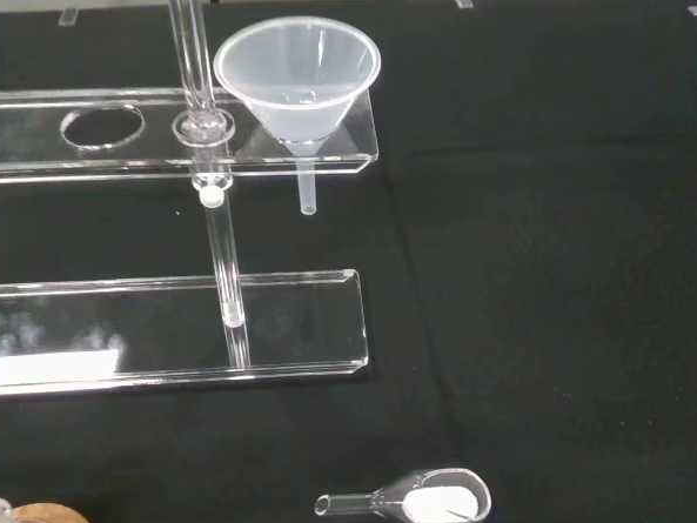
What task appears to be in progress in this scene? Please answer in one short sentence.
A laboratory task that involves transferring a white substance appears to be in progress.

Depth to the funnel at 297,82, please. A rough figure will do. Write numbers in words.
Forty-three centimetres

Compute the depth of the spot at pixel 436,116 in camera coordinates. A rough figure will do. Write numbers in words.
Seventy-six centimetres

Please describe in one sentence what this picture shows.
The picture shows a translucent funnel resting in a clear stand on a black surface, with a clear scoop-shaped vessel holding a white substance nearby.

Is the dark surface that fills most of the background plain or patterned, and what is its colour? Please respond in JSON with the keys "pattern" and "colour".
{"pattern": "plain", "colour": "black"}

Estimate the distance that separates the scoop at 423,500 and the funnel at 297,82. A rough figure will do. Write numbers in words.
Twenty-seven centimetres

